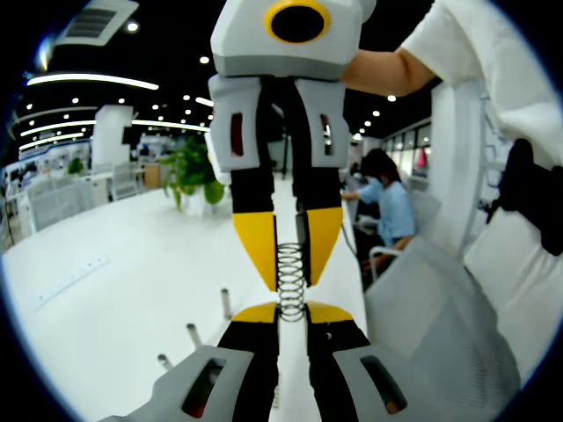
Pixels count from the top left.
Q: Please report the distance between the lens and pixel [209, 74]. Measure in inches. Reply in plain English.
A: About 115.2 inches.
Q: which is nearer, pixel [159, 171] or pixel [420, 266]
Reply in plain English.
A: Pixel [420, 266] is the nearer one.
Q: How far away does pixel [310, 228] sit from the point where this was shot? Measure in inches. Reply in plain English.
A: Roughly 3.9 inches from the viewpoint.
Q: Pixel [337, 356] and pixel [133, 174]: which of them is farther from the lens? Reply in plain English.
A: The farther one is pixel [133, 174].
